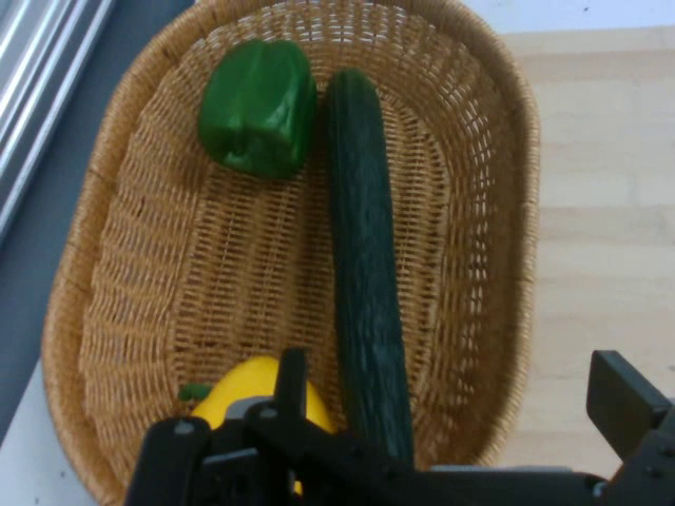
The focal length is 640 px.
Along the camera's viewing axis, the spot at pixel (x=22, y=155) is 451 mm out.
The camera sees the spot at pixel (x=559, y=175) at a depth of 432 mm.
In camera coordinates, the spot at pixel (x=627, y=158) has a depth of 431 mm.
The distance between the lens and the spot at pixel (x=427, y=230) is 422 mm.
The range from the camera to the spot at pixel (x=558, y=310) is 402 mm.
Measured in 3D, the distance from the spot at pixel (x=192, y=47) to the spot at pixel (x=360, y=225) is 177 mm.
